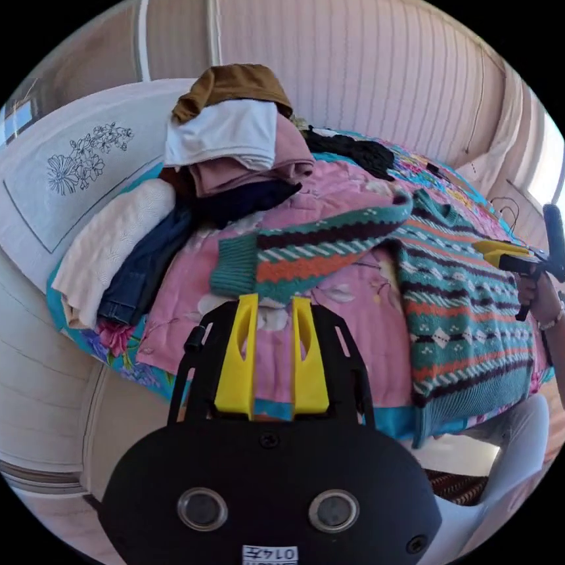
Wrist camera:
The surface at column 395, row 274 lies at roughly 31.0 cm from the camera.
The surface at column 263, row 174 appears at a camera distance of 31.8 cm.
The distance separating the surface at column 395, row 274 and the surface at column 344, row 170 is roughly 48.3 cm.
